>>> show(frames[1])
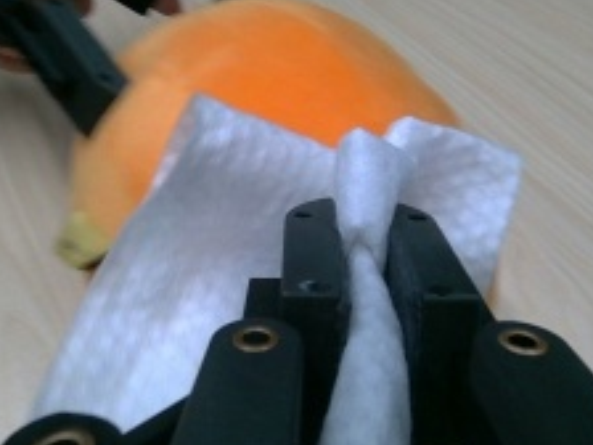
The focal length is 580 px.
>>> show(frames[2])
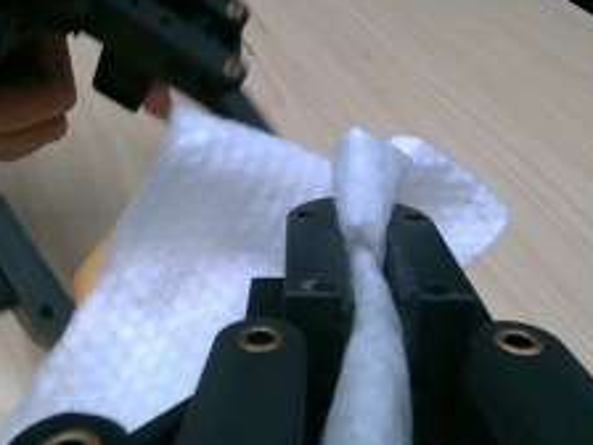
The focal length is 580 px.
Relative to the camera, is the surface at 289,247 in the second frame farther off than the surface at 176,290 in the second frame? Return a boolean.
False
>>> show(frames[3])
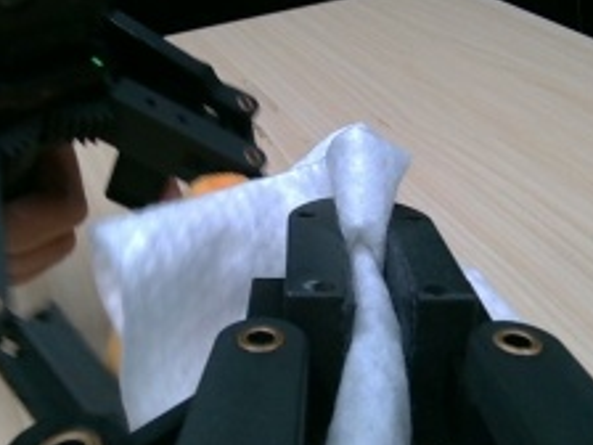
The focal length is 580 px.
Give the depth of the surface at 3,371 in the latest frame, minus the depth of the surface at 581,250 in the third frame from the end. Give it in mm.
-107
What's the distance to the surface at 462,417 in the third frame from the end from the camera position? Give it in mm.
70
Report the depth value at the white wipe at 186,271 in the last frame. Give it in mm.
112
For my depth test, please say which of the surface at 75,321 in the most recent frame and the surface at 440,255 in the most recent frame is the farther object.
surface at 75,321 in the most recent frame
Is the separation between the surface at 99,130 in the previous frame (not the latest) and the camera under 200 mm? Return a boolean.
False
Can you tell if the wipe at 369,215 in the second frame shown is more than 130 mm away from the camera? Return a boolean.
False
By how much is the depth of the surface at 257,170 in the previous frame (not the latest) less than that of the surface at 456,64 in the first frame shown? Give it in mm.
191
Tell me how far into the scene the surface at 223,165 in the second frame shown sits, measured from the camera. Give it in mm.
127
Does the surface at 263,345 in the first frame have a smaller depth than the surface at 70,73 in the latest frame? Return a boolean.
True
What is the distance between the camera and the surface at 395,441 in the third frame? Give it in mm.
69
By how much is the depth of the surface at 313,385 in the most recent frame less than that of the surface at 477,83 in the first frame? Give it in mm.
235
